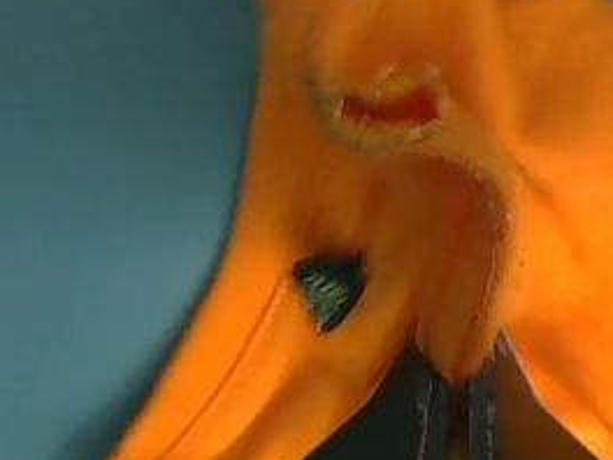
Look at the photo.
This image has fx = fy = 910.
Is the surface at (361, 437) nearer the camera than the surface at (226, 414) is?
yes
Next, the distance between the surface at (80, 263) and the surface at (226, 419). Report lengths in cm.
~4.4 cm
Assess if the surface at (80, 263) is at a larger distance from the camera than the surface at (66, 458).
no
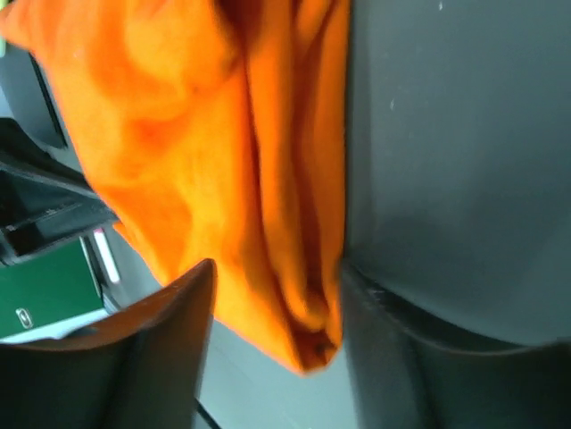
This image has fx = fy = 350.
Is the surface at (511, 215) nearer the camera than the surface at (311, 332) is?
yes
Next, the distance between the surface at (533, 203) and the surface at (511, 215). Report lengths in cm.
~0.6 cm
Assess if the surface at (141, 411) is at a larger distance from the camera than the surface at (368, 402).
no
